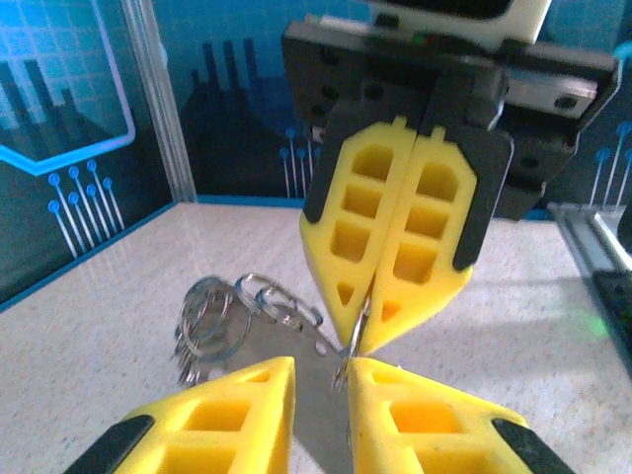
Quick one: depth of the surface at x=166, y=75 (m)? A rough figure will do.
0.76
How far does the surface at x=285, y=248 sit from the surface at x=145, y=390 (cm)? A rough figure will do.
29
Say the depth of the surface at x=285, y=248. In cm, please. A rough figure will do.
59
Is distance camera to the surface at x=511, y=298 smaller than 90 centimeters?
yes
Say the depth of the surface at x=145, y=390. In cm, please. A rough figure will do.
36
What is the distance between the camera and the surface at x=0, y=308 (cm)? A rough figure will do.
52
